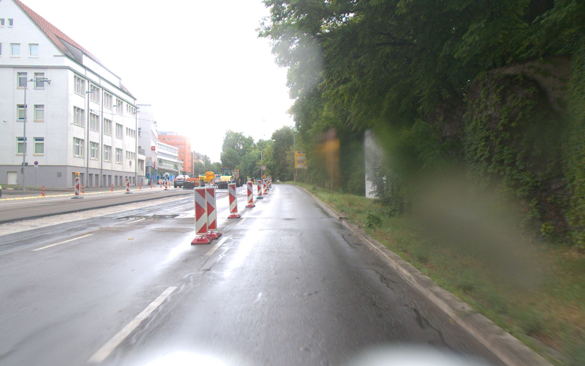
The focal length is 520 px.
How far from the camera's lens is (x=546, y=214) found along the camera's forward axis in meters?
11.5

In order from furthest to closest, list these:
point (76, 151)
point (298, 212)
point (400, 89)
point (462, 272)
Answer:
point (76, 151) → point (298, 212) → point (400, 89) → point (462, 272)

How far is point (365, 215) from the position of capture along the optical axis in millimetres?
17707

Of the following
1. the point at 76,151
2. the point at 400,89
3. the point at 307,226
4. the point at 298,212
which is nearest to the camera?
the point at 307,226

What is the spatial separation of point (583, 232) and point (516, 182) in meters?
2.77

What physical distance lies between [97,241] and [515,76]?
34.6ft

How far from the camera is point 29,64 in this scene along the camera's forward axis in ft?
206

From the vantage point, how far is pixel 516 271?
24.5 feet

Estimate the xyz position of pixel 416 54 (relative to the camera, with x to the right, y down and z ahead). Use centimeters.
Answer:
(377, -371, 1558)

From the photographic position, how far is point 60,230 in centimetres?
1486

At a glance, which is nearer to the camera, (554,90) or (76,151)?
(554,90)

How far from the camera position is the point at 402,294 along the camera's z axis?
6928 millimetres

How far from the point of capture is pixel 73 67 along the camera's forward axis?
65.3 metres

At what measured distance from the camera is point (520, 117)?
11819 mm

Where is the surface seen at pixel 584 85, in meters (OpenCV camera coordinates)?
(5.24, -1.67, 9.19)

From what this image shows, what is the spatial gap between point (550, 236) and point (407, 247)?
11.9 feet

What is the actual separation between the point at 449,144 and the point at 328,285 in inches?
364

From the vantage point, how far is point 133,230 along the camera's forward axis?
14.9m

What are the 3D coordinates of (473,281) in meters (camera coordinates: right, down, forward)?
(2.16, 1.12, 6.16)

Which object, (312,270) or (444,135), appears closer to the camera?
(312,270)

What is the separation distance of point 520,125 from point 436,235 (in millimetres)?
3285

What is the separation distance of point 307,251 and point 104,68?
246 feet
